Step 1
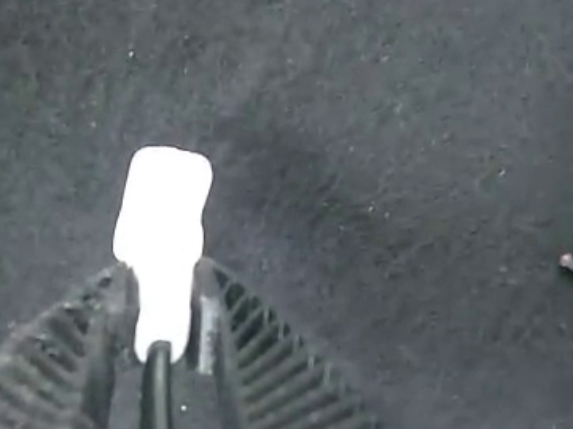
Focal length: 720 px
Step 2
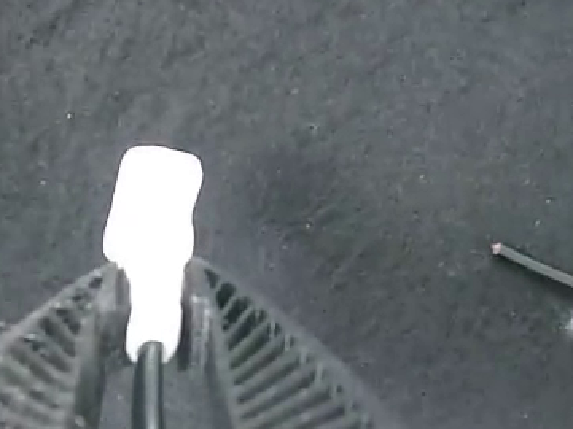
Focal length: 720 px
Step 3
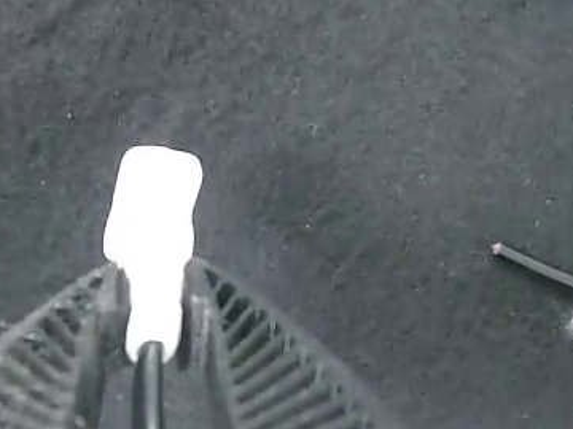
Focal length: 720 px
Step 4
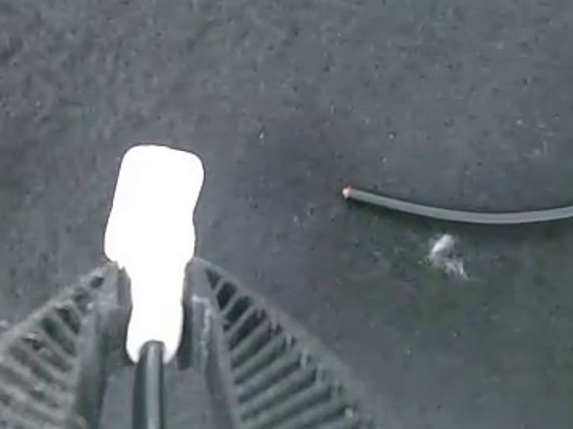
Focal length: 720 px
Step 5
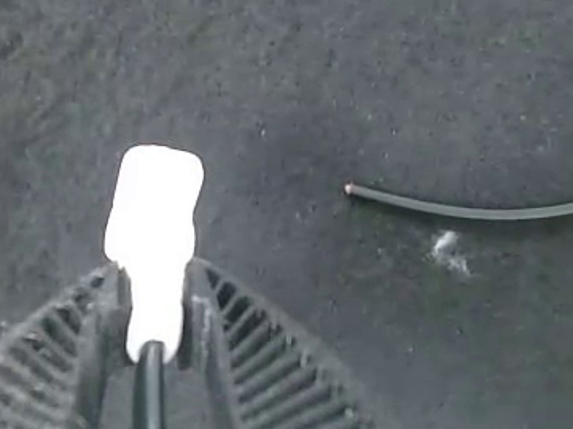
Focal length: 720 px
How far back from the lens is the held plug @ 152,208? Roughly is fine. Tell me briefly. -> The held plug @ 152,208 sits about 5 inches away.
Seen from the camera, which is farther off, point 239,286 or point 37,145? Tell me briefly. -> point 37,145
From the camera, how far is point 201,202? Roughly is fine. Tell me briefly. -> Roughly 7 inches from the viewpoint.
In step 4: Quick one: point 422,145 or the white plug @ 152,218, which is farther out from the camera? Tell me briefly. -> Point 422,145 is the farther one.
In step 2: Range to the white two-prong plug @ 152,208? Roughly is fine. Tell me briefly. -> It's roughly 5 inches from the lens.
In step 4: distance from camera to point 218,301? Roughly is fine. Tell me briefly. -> Close to 5 inches.
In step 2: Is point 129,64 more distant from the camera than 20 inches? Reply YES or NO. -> NO
